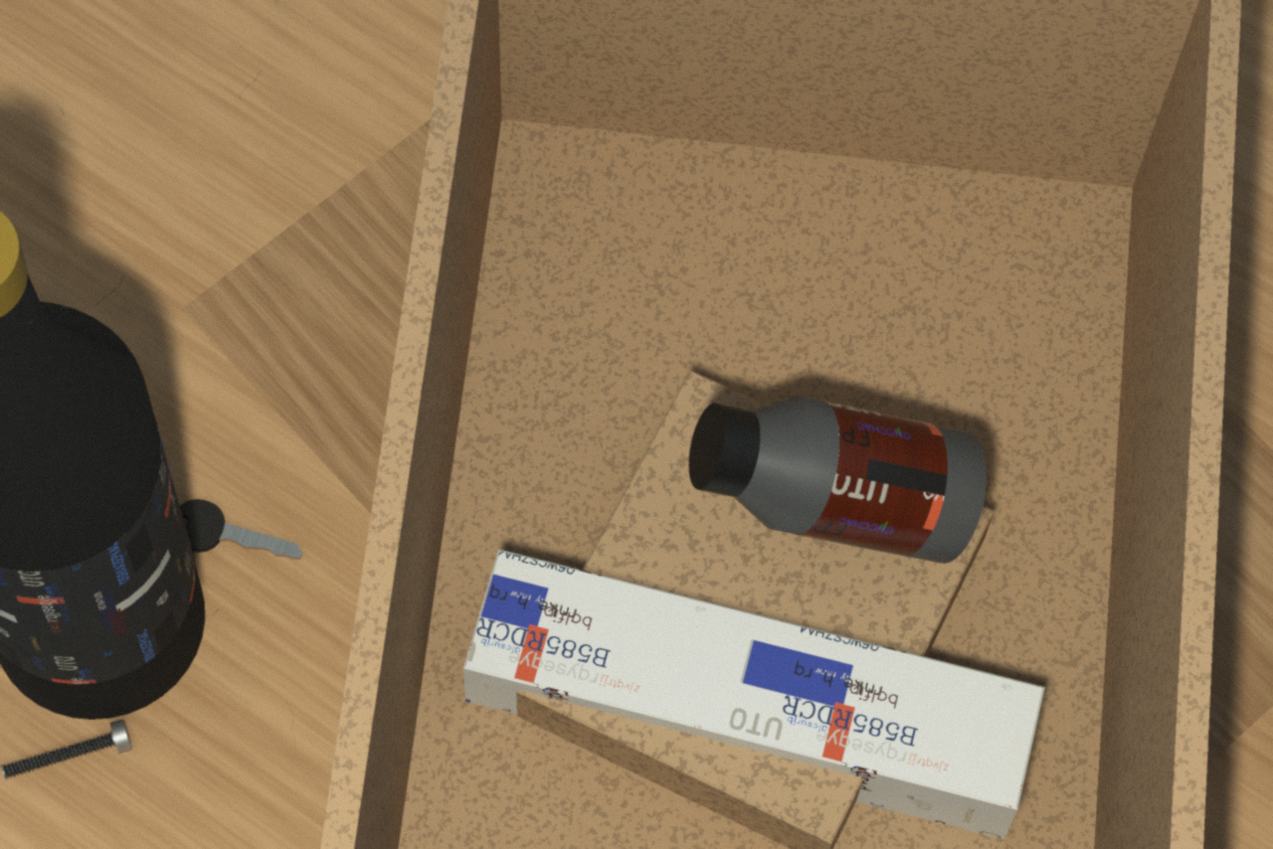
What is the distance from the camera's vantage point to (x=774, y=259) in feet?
4.109

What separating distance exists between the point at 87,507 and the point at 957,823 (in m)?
0.337

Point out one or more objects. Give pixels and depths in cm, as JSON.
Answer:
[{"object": "bolt", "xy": [73, 751], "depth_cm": 116.7}, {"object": "box", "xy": [760, 688], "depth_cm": 114.7}]

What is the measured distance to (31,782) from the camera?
117.0cm

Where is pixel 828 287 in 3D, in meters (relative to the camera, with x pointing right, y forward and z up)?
(0.072, 1.248, 0.051)

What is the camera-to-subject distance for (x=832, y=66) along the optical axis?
120.7 cm

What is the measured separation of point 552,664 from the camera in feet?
3.767

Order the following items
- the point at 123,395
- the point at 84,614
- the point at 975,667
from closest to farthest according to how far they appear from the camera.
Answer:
the point at 123,395, the point at 84,614, the point at 975,667

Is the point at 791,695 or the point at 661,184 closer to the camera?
the point at 791,695

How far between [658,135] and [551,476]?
14.5 cm

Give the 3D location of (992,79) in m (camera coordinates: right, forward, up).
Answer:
(0.128, 1.203, 0.124)

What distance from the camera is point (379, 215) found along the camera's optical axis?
4.130ft

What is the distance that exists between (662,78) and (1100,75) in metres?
0.160

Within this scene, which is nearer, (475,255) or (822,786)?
(822,786)

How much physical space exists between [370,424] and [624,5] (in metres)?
0.180

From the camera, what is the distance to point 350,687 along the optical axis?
1.008 metres

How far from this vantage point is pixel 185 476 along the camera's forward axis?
121.6 cm

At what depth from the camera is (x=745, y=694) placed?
3.759 ft
